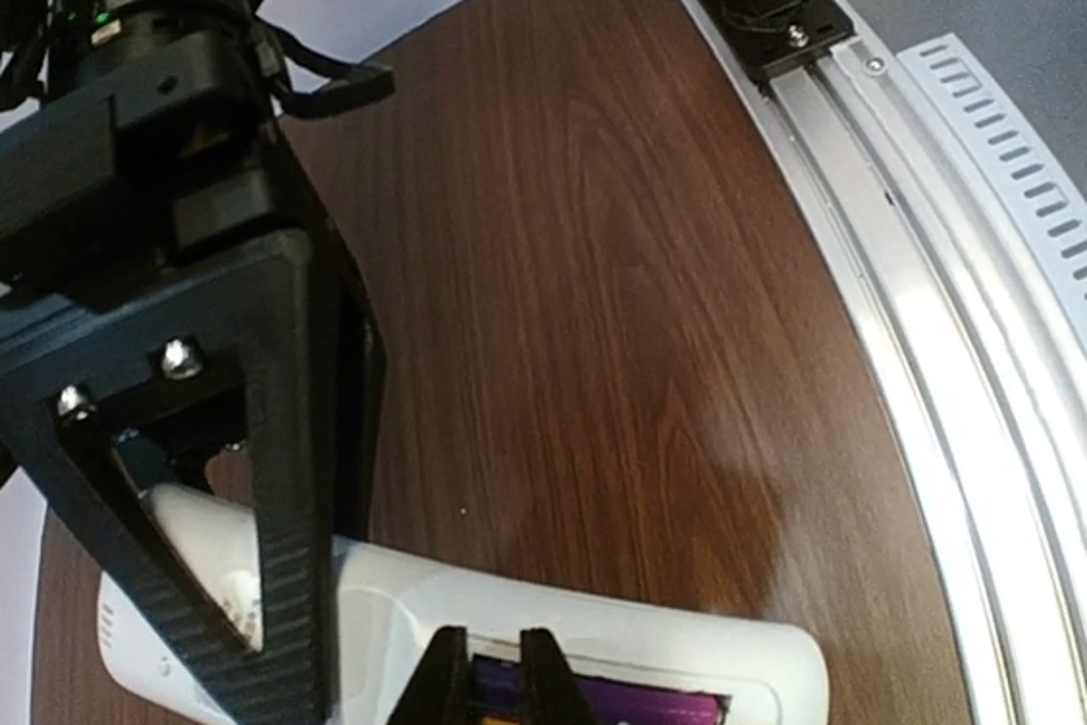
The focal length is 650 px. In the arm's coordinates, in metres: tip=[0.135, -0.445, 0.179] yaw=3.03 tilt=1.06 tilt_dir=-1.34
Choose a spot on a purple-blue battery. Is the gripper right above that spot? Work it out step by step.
Purple-blue battery: pixel (638, 712)
Spot straight below the gripper: (504, 655)
Offset right in the image ≈ 0.018 m
Offset up in the image ≈ -0.011 m
Image right, in the arm's axes = (cos(yaw), sin(yaw)) = (cos(3.03), sin(3.03)) = (-0.994, 0.111)
Image up, in the arm's axes = (-sin(yaw), cos(yaw)) = (-0.111, -0.994)
Move = offset right * image right + offset up * image up = 0.018 * (-0.994, 0.111) + (-0.011) * (-0.111, -0.994) = (-0.017, 0.013) m
New position = tip + move = (0.135, -0.445) + (-0.017, 0.013) = (0.118, -0.432) m
Length of the move = sqrt((-0.017)^2 + 0.013^2) = 0.021 m
Lined up (within 0.02 m)? 0.021 >= 0.02, so no
